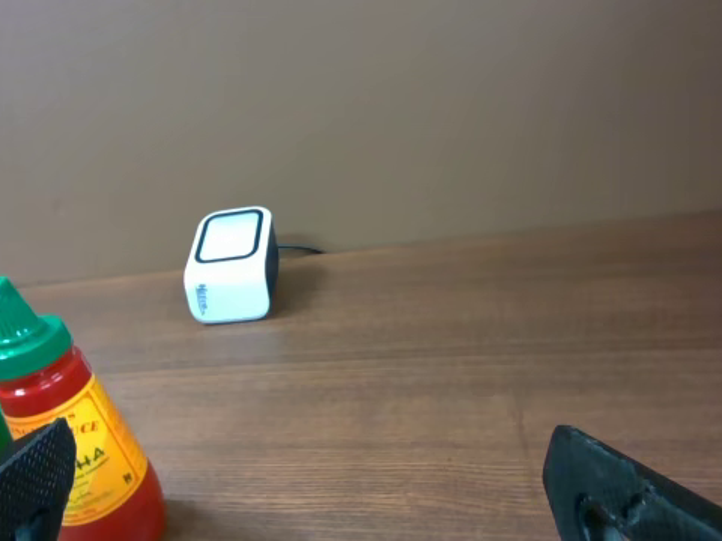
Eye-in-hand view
depth difference (the spot at pixel (137, 244) farther than the spot at pixel (591, 358)) = 25 cm.
3D distance between the spot at pixel (310, 338) and the spot at pixel (609, 54) = 42 cm.
farthest of the spot at pixel (609, 54) and the spot at pixel (80, 289) = The spot at pixel (80, 289).
real distance the spot at pixel (80, 289) to the spot at pixel (357, 116) = 45 cm.
front-most of the spot at pixel (357, 116), the spot at pixel (427, 487) = The spot at pixel (427, 487).
